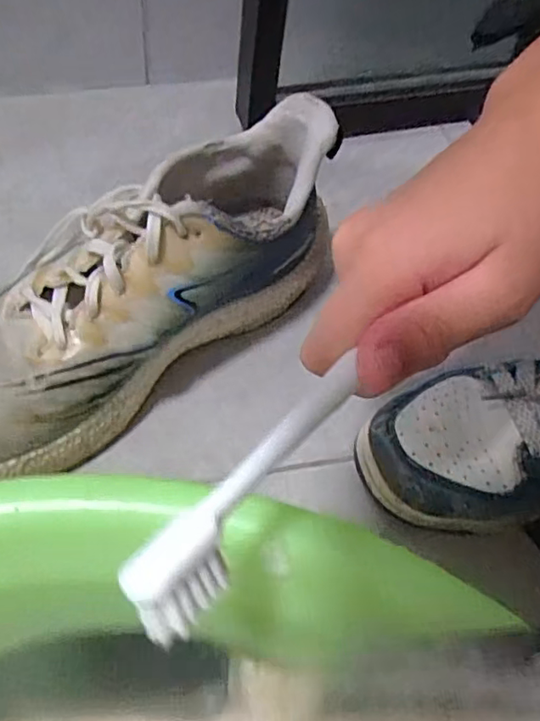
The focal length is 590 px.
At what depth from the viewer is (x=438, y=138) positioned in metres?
0.527

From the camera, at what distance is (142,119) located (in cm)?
51.4

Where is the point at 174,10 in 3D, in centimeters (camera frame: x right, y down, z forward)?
(-9.4, -32.9, 58.3)

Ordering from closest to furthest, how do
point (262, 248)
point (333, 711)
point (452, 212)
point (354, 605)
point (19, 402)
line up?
1. point (333, 711)
2. point (354, 605)
3. point (452, 212)
4. point (19, 402)
5. point (262, 248)

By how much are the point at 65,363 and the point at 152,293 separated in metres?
0.053

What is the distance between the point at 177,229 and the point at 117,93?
1.035ft

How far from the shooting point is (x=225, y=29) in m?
0.631

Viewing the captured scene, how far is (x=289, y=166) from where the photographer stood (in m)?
0.354

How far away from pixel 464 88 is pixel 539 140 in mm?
366

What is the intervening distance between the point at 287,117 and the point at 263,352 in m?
0.131

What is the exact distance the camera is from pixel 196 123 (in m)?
0.538

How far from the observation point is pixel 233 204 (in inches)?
14.88

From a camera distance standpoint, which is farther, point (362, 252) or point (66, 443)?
point (66, 443)

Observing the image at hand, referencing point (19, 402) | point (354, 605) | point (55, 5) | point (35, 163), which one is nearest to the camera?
point (354, 605)

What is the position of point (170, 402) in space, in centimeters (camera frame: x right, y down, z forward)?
(-6.0, 2.5, 34.2)

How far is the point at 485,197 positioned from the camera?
0.587 ft

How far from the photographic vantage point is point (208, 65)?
66.7 centimetres

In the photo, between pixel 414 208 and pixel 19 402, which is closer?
pixel 414 208

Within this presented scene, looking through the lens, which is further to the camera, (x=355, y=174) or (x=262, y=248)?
(x=355, y=174)

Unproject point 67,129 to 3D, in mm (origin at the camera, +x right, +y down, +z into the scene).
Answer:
(-169, -190, 490)

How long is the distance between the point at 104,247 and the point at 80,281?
2.0 cm

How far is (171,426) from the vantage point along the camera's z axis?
33.9cm

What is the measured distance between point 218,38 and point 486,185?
55.0 centimetres
